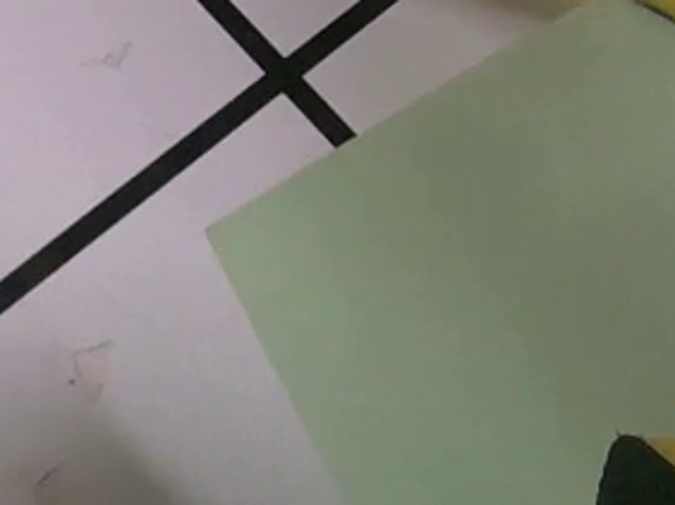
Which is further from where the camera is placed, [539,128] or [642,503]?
[539,128]

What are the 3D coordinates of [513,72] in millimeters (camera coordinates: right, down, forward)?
(27, -28, 150)

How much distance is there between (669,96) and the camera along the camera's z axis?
0.153 metres

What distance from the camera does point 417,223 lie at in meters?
0.142

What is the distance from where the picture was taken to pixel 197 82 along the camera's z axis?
142 millimetres

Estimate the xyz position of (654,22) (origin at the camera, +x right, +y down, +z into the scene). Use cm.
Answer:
(5.0, -3.7, 15.5)

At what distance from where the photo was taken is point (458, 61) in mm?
149

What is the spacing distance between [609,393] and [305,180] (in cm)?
5.2

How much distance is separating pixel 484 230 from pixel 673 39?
0.046 meters

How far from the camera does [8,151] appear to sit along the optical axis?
135 millimetres

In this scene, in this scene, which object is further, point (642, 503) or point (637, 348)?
point (637, 348)

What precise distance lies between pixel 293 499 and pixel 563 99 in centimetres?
7.2

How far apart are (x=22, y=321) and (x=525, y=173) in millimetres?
77

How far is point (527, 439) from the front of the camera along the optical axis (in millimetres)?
137

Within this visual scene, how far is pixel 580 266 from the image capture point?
0.144 meters

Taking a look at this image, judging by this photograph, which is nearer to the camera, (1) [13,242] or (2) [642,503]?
(2) [642,503]

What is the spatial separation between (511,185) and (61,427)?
0.074m

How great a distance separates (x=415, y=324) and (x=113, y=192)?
0.155 ft

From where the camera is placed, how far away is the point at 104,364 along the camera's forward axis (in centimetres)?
13.0

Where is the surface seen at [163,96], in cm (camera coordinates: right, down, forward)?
(-2.6, -2.4, 14.0)

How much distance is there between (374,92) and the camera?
5.74 inches
